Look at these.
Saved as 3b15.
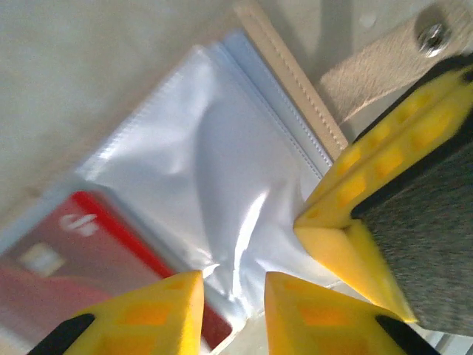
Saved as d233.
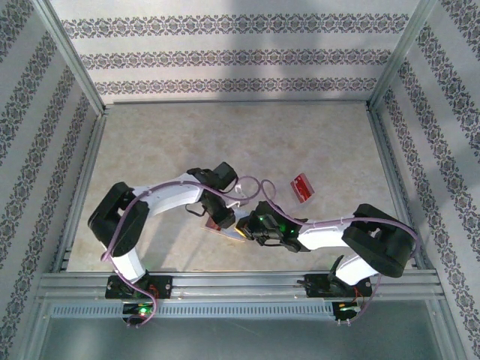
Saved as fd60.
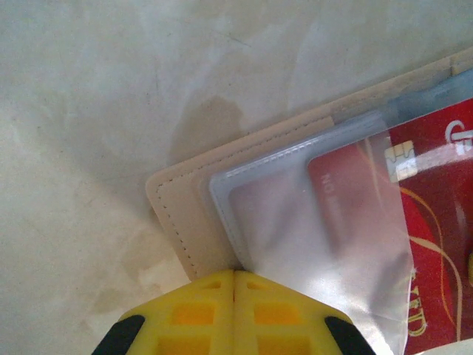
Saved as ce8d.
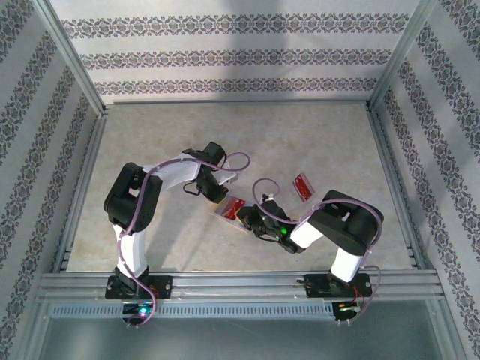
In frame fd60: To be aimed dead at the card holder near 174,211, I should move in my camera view up.
